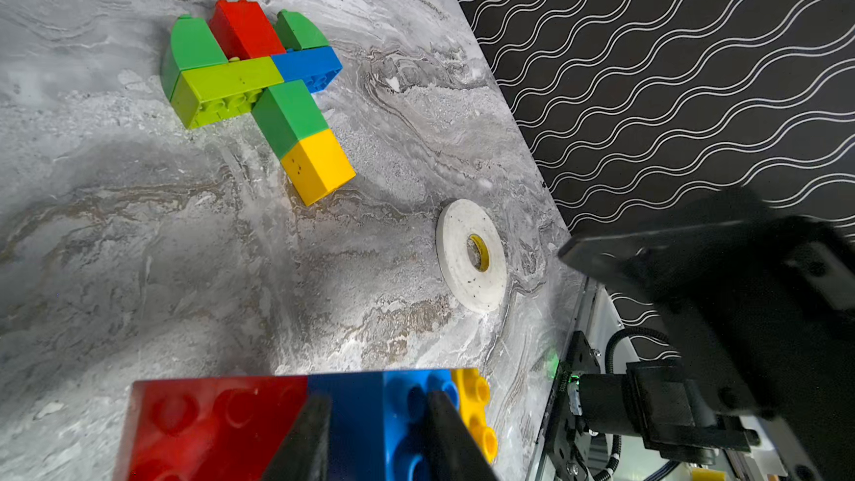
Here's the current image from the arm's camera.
Prompt: How far forward, along the gripper's axis, is the yellow brick located at column 316, row 164 from the tips of the jaws?
Response: 156 millimeters

Prompt: What move in the plane at right angles to the fingers makes the tool tip face the yellow brick located at column 316, row 164 head-on?
Response: Left by 43 millimeters and up by 21 millimeters

Prompt: From the jaws, how far left or right is the multicoloured lego assembly located at column 238, row 64?
Response: Left by 88 millimeters

Prompt: Are my finger tips less than 500 millimeters off from the white disc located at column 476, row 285? Yes or no?
Response: Yes

Prompt: What forward advance puts the fingertips level with the multicoloured lego assembly located at column 238, row 64?
Response: 163 millimeters

